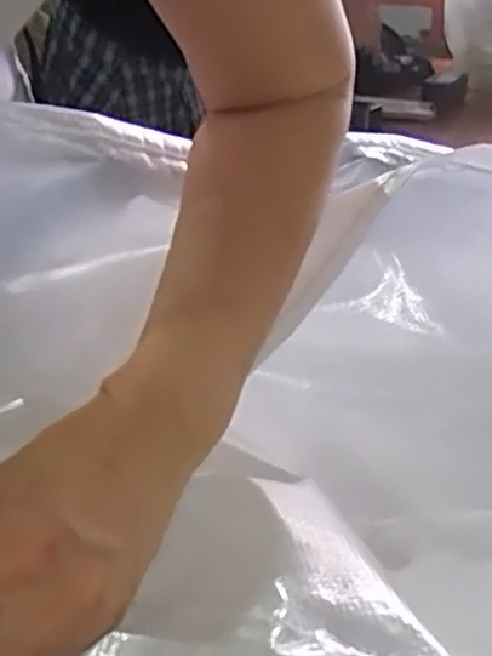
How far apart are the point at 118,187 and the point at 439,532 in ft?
0.81

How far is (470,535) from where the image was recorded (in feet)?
1.33

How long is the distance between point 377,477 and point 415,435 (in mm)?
37

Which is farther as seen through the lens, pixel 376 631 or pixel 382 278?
pixel 382 278

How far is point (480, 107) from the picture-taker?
1.56 m

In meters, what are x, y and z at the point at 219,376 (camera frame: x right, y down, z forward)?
(-0.011, 0.021, 0.337)

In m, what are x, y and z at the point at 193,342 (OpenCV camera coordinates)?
(-0.022, 0.006, 0.336)

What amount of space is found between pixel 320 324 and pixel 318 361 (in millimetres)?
26

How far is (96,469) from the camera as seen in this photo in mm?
295

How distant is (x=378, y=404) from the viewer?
0.50 m

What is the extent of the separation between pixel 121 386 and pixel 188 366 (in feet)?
0.09

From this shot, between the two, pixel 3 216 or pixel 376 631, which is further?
pixel 3 216

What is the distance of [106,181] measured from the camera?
38.8 centimetres

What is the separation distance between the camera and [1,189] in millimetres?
402

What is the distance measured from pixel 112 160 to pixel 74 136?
0.02 meters

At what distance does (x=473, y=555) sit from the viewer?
0.39m

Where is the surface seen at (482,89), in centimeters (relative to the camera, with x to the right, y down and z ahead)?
(47.6, -47.7, 156.4)

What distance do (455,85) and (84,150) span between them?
4.526ft

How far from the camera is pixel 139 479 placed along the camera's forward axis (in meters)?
0.30

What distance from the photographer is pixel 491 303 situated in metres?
0.45
